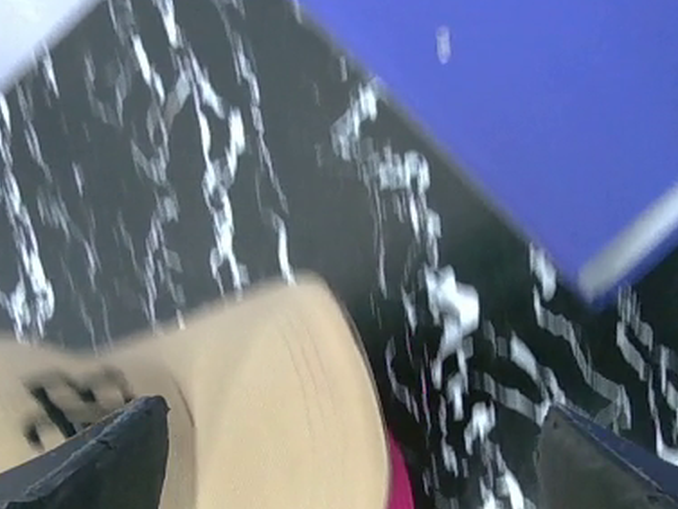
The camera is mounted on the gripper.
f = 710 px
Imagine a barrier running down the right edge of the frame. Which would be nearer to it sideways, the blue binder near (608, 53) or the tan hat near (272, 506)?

The blue binder.

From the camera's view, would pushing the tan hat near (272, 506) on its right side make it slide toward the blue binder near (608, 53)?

No.

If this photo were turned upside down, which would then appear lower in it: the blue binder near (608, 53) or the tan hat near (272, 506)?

The blue binder.

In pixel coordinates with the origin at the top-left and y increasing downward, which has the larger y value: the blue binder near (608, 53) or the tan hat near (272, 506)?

The tan hat.

